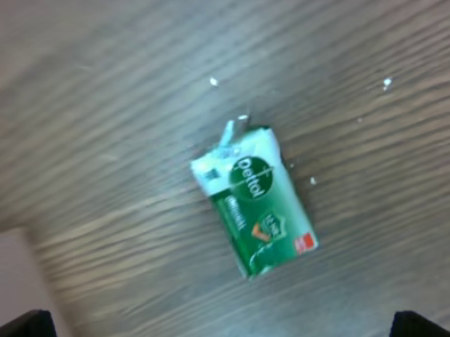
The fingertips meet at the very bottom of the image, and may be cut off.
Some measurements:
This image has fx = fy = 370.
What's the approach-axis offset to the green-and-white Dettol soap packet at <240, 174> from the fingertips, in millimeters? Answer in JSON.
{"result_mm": 147}
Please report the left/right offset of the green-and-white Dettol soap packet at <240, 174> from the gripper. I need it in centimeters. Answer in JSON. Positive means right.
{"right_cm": 1.4}
